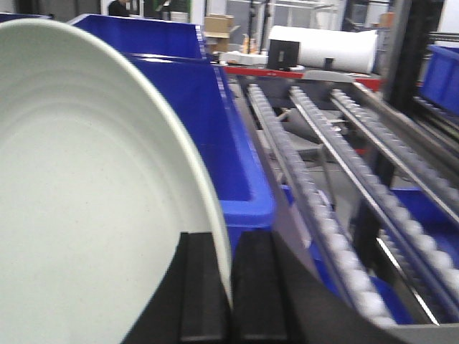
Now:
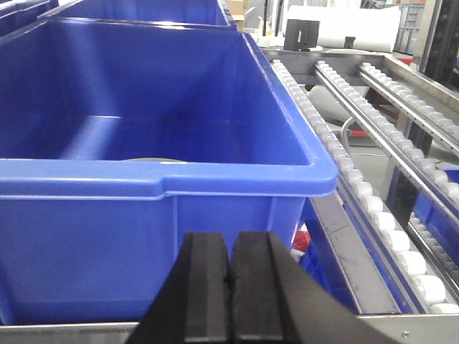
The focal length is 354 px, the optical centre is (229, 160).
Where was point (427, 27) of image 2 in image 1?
[391, 59]
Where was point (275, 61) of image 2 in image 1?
[251, 85]
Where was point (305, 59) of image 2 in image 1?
[281, 84]
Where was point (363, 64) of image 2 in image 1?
[334, 90]
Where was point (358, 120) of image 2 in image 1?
[325, 145]
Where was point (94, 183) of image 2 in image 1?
hidden
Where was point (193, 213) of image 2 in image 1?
hidden
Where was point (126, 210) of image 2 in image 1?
hidden
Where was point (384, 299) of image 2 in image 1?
hidden
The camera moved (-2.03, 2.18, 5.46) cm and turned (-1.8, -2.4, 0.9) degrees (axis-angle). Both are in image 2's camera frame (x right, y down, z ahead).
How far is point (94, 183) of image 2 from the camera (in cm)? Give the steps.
Same point in image 1: hidden, so can't triangulate
Depth ≈ 21.7 cm
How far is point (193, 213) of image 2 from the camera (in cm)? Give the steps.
Same point in image 1: hidden, so can't triangulate
Depth ≈ 24.5 cm
